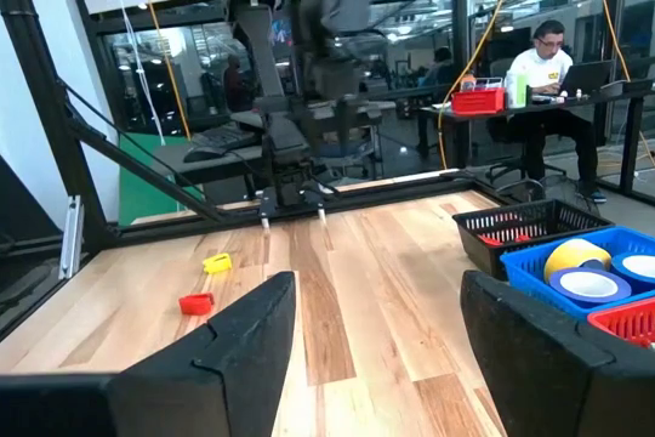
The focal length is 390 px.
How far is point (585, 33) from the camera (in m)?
3.31
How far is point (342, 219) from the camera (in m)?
0.73
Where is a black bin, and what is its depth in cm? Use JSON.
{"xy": [548, 220], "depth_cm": 53.7}
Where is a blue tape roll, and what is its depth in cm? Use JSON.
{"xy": [588, 285], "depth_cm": 33.9}
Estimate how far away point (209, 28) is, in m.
2.91
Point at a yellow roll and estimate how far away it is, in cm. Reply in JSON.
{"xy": [577, 250], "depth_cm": 38.3}
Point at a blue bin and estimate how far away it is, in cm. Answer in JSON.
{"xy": [619, 240], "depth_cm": 41.8}
